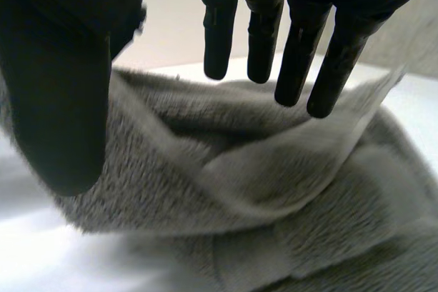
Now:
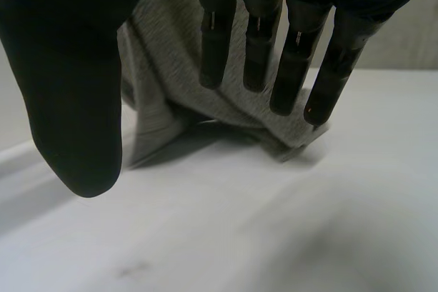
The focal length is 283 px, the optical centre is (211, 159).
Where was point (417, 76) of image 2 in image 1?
out of view
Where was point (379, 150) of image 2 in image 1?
out of view
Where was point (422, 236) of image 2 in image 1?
out of view
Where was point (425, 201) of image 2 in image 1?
out of view
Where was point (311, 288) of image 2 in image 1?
out of view
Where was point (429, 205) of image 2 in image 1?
out of view
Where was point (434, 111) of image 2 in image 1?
out of view
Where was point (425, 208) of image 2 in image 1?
out of view
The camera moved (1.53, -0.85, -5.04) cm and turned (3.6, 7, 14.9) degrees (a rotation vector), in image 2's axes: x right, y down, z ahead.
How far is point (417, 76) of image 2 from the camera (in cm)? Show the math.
Same point in image 1: out of view, so can't triangulate
Depth by eye ≈ 55.7 cm
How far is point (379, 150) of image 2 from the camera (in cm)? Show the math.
Same point in image 1: out of view, so can't triangulate
Depth by eye ≈ 32.9 cm
